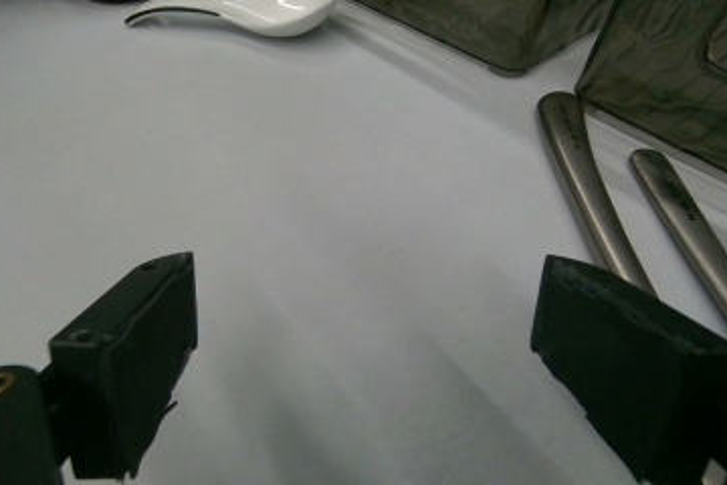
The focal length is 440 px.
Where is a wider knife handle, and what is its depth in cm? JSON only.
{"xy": [560, 106], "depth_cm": 17.7}
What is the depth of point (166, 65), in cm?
22.7
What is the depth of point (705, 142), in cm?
15.5
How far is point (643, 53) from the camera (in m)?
0.155
